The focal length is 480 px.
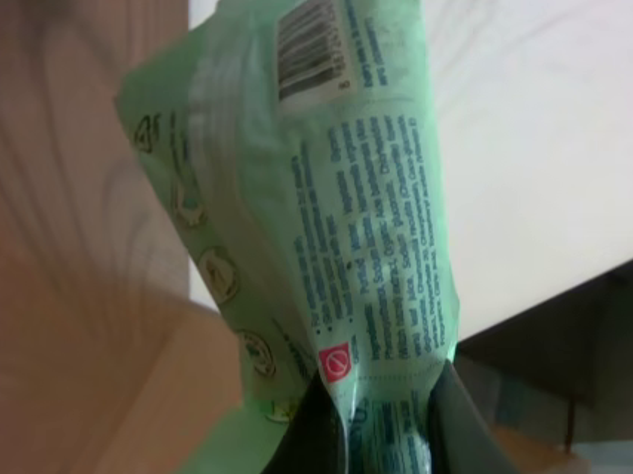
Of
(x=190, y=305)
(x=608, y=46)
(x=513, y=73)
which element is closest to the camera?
(x=608, y=46)

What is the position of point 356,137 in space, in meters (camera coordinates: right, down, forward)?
(0.006, -0.015, 0.074)

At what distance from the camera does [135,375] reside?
73.6cm

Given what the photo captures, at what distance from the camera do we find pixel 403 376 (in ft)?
0.249

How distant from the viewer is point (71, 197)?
284mm

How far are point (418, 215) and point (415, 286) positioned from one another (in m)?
0.011

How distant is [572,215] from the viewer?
1.055 feet

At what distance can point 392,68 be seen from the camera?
0.241 ft

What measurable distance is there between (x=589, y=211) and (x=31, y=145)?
1.068ft

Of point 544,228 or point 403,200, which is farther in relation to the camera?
point 544,228

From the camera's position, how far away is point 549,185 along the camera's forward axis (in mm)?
306

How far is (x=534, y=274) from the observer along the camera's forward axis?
403 mm

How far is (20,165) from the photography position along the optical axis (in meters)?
0.223

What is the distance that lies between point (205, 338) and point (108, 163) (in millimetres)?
544

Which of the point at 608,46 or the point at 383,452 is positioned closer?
the point at 383,452

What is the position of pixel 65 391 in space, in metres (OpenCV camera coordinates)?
(-0.218, 0.136, 0.452)

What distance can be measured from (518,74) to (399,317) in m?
0.220

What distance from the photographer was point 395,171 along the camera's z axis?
74 mm

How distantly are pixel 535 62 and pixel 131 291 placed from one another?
41.9cm

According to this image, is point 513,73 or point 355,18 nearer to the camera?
point 355,18

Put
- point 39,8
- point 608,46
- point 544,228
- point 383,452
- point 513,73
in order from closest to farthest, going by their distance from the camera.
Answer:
point 383,452 < point 39,8 < point 608,46 < point 513,73 < point 544,228

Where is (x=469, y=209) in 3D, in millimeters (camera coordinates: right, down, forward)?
(117, -21, 358)
